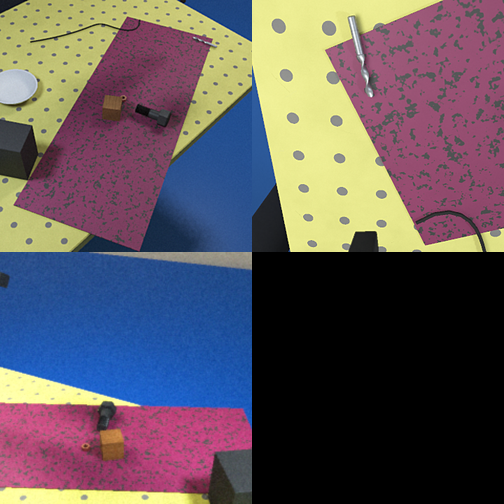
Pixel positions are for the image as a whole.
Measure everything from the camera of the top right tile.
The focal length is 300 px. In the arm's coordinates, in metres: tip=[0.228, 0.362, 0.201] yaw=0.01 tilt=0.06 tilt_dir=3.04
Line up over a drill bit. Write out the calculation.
Drill bit: at (360, 52)
Going straight down, the gripper lands at: (448, 84)
Gap right in the image ≈ -0.069 m
Gap up in the image ≈ 0.029 m
Image right, in the arm's axes = (cos(yaw), sin(yaw)) = (cos(0.01), sin(0.01)) = (1.000, 0.010)
Image up, in the arm's axes = (-sin(yaw), cos(yaw)) = (-0.010, 1.000)
Move = gap right * image right + gap up * image up = -0.069 * (1.000, 0.010) + 0.029 * (-0.010, 1.000) = (-0.069, 0.028) m
Target = tip + move = (0.228, 0.362) + (-0.069, 0.028) = (0.159, 0.390) m
Distance to move = sqrt((-0.069)^2 + 0.028^2) = 0.074 m
Lined up already (within 0.02 m)? 0.074 >= 0.02, so no
